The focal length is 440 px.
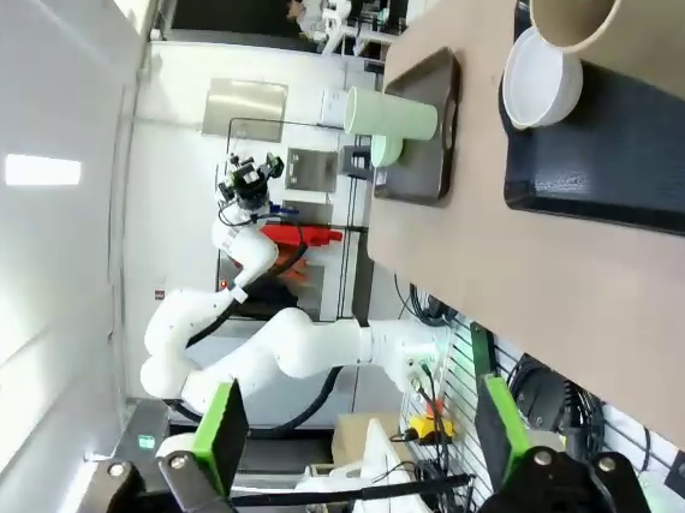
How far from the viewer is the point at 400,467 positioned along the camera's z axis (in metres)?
1.031

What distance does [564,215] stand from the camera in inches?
15.68

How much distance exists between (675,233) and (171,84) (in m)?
4.131

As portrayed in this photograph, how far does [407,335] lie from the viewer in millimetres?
1006

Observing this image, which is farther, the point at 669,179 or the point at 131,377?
the point at 131,377

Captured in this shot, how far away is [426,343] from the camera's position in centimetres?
100.2

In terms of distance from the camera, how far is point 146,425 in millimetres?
3967

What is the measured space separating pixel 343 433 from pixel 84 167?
270.8cm

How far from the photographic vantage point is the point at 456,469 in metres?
0.868

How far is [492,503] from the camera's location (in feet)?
0.254

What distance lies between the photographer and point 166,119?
3654 millimetres

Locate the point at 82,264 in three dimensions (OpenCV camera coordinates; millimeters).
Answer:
(-1977, 52, 2908)

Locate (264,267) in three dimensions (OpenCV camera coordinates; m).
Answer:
(-0.193, 0.026, 1.075)

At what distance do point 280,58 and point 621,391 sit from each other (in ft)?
13.495

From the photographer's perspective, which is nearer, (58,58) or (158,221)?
(58,58)

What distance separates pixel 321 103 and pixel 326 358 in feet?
11.421

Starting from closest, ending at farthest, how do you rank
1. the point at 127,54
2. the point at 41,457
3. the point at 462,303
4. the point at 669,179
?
the point at 669,179 < the point at 462,303 < the point at 41,457 < the point at 127,54
